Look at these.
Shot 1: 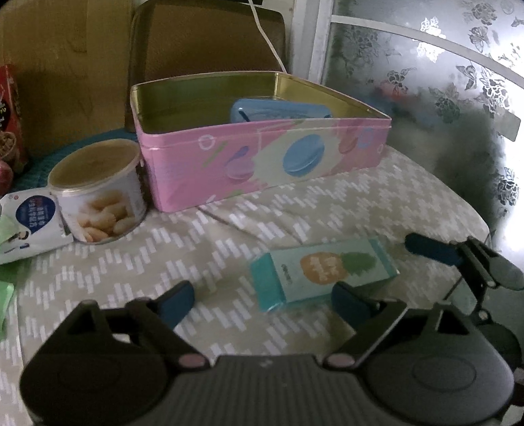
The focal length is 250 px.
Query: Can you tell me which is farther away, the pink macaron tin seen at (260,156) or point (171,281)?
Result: the pink macaron tin seen at (260,156)
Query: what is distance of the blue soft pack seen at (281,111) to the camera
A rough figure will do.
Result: 34 centimeters
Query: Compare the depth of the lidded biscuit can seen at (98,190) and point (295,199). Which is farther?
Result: point (295,199)
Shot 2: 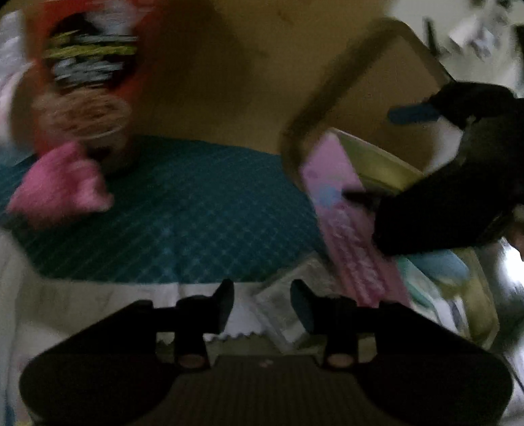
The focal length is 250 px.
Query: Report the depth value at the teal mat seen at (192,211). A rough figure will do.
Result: 21 centimeters
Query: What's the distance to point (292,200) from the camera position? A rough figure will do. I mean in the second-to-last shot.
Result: 23 centimeters
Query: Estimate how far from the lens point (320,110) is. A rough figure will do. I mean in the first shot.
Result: 35 centimeters
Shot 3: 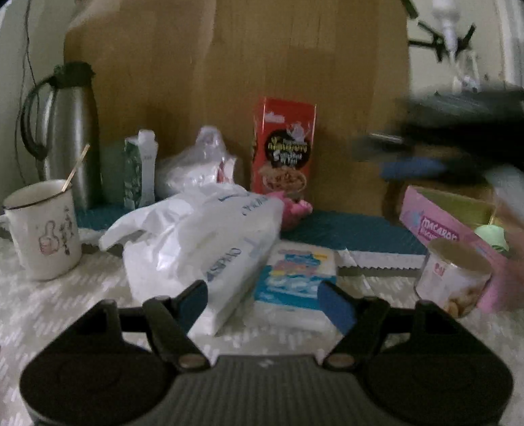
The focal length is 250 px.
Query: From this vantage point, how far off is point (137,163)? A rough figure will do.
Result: 36 centimeters
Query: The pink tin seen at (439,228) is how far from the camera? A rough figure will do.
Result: 31 centimeters
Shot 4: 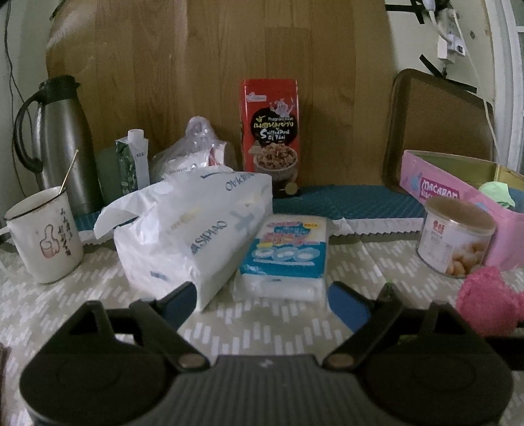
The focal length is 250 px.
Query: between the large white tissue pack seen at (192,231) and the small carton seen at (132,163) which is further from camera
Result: the small carton
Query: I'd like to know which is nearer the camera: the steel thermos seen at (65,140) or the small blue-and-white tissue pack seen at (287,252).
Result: the small blue-and-white tissue pack
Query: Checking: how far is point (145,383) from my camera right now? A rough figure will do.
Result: 5 centimeters
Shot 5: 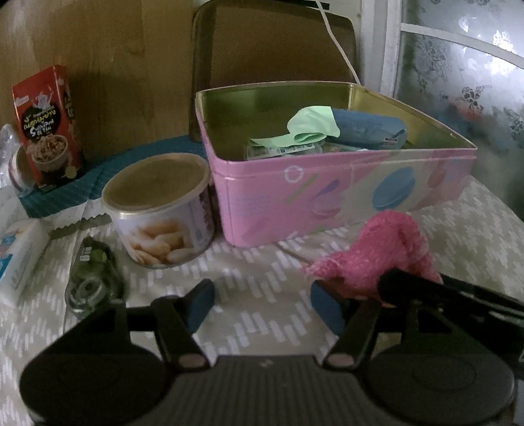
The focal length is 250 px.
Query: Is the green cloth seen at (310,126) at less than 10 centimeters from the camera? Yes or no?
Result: no
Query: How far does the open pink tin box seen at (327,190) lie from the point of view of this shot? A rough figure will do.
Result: 18 centimeters
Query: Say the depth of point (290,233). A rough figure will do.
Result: 19 centimeters
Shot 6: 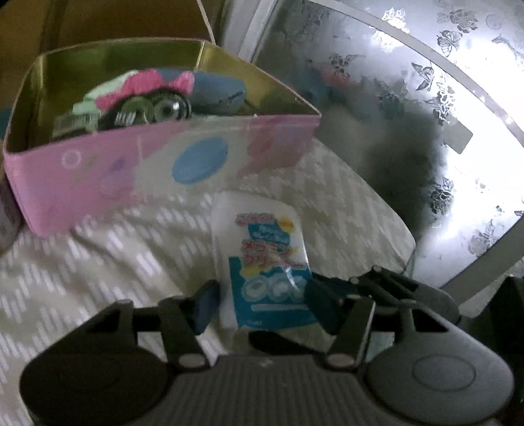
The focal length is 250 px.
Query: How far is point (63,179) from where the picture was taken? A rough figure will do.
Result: 12 centimeters
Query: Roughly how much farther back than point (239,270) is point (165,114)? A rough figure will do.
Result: 5 centimeters
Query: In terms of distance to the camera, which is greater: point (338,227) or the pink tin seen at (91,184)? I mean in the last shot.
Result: point (338,227)
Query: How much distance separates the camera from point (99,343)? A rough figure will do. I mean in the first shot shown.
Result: 6 centimeters
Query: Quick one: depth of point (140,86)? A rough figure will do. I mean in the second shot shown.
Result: 15 centimeters
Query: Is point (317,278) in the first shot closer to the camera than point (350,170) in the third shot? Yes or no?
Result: yes
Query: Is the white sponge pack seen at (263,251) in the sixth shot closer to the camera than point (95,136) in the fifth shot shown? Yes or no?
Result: yes
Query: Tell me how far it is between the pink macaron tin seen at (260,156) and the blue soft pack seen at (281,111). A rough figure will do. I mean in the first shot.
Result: 16 centimeters
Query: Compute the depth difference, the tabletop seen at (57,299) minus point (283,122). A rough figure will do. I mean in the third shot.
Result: -19 centimeters
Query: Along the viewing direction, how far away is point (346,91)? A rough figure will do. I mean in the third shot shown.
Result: 44 centimeters
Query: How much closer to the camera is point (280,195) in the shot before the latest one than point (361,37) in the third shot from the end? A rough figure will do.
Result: 22 centimeters
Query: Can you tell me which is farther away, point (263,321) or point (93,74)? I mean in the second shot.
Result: point (263,321)
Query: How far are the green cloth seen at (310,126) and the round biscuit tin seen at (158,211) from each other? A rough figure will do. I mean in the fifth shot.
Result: 21 centimeters
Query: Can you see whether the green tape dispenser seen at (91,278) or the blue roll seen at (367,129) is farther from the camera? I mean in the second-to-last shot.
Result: the blue roll
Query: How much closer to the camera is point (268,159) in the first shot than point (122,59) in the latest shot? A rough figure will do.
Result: 8 centimeters
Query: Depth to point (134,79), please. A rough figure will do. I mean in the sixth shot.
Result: 19 centimeters
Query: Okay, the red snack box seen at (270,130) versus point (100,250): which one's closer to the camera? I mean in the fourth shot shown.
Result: point (100,250)
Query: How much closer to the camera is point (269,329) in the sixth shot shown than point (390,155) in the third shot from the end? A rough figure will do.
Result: 35 centimeters
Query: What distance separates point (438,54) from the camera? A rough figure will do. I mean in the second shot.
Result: 29 centimeters
